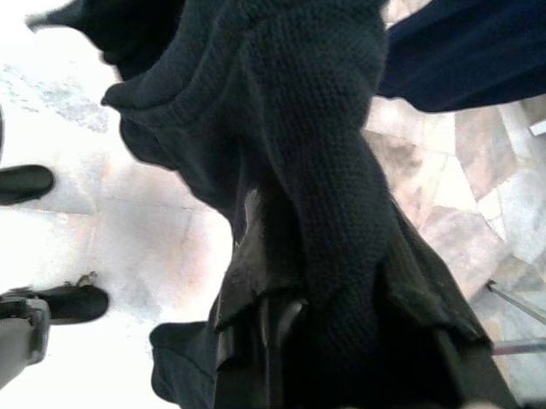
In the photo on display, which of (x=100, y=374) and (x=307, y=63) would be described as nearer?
(x=307, y=63)

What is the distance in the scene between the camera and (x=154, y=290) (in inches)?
27.66

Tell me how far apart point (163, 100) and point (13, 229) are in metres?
0.706

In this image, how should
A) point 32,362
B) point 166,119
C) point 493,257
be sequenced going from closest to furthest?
point 166,119, point 32,362, point 493,257

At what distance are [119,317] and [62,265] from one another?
5.68 inches

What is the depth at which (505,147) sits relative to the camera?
3.451 feet

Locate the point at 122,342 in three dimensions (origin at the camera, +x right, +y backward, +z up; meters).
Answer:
(-0.289, -0.669, -0.265)

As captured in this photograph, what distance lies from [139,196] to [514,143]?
1081 mm

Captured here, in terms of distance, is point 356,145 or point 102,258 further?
point 102,258

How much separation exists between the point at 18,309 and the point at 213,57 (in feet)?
1.405

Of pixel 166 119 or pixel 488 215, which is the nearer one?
pixel 166 119

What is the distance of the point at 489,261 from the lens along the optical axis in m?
0.975

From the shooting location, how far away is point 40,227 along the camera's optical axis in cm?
65.4

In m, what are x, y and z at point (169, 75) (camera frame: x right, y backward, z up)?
(-0.027, -0.092, 0.034)

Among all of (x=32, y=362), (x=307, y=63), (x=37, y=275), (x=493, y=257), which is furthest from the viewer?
(x=493, y=257)

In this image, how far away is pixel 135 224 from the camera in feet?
2.331

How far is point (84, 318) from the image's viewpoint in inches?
24.65

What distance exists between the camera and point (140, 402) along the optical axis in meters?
0.662

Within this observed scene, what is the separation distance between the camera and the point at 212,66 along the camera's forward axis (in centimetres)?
8.0

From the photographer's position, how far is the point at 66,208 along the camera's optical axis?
67.1 cm

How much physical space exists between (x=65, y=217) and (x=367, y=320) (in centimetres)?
74.1

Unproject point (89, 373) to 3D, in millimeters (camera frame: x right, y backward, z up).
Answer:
(-339, -645, -313)

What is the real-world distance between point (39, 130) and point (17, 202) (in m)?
0.163
